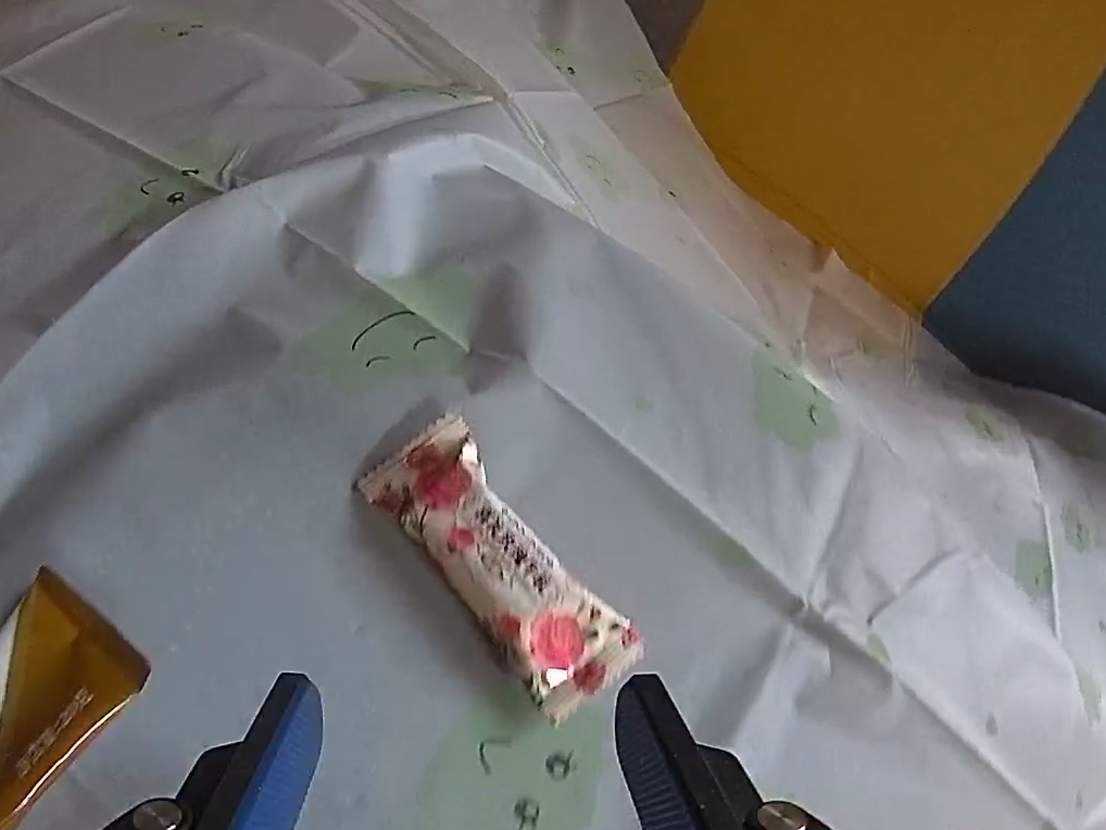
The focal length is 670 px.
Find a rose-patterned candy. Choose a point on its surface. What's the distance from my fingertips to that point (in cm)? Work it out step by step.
Where the fingertips would meet: at (471, 693), depth ≈ 12.9 cm
Rose-patterned candy: at (556, 634), depth ≈ 16.4 cm
Forward = object depth − fingertip depth = 16.4 − 12.9 = 3.5 cm
Right of the fingertips ≈ 2.2 cm
Down from the fingertips ≈ -0.5 cm
Distance = √(forward² + right² + down²) = √(3.5² + 2.2² + (-0.5)²) = 4.2 cm
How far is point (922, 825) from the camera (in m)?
0.17
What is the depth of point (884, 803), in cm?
16.9
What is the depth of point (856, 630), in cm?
19.0
